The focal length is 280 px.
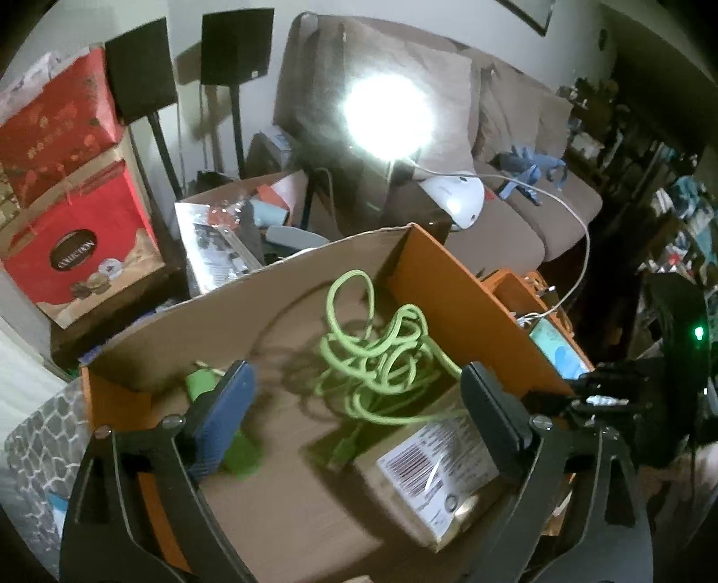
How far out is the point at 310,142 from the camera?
27.45 inches

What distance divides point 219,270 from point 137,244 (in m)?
0.194

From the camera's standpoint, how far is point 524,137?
1056 millimetres

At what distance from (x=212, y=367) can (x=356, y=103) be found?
72.9cm

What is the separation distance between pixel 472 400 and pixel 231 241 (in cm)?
56.1

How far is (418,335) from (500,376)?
0.085 m

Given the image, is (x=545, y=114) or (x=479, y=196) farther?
(x=545, y=114)

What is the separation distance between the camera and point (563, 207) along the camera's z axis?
98.3 centimetres

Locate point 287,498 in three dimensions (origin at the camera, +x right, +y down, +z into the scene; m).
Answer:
(-0.055, 0.167, 0.168)

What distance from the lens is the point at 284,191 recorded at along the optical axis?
25.45 inches

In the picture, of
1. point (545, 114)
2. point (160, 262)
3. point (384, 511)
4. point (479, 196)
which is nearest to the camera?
point (384, 511)

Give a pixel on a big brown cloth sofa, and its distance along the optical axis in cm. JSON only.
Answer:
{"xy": [516, 135], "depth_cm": 102.5}

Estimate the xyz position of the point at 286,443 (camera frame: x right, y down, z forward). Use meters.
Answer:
(-0.058, 0.128, 0.198)

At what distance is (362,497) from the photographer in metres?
0.177

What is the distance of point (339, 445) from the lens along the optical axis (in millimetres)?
203

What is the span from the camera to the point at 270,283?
0.200m

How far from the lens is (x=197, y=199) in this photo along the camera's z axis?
1.785ft

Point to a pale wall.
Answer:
(404,13)

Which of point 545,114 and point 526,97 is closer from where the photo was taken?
point 526,97
